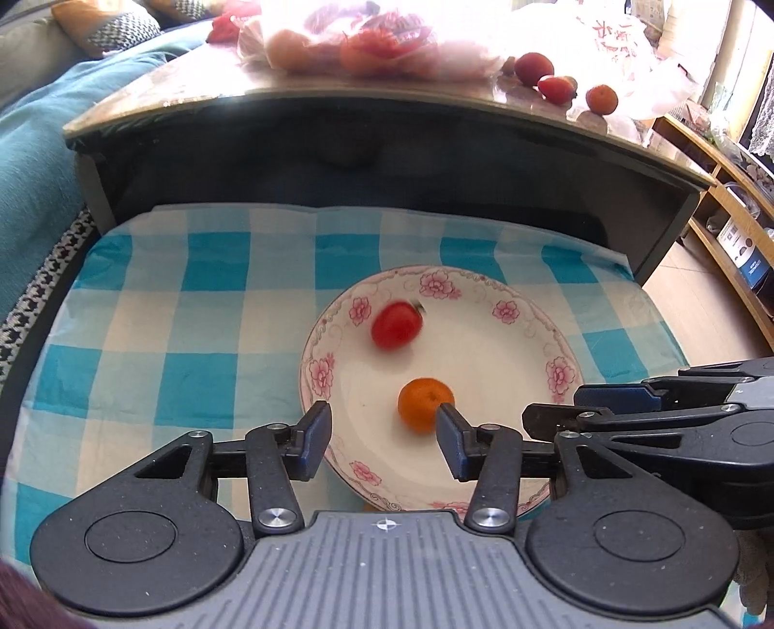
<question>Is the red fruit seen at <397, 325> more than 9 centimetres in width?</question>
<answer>No.</answer>
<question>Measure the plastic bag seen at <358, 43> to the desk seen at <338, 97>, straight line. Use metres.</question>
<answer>0.043 metres.</answer>
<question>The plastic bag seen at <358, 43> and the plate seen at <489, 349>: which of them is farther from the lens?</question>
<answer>The plate.</answer>
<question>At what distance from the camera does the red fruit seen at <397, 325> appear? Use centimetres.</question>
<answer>23.8 centimetres.</answer>
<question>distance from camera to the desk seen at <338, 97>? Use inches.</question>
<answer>7.8 inches.</answer>
